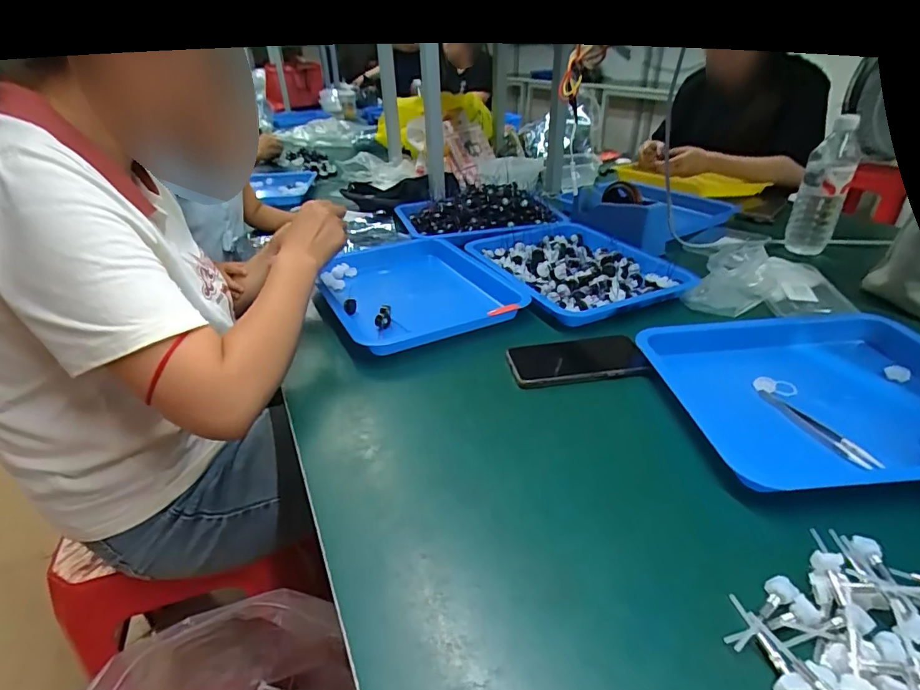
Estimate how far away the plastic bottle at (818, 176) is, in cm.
82.8
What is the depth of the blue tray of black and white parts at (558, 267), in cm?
81.5
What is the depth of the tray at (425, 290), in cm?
77.1
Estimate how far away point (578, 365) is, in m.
0.588
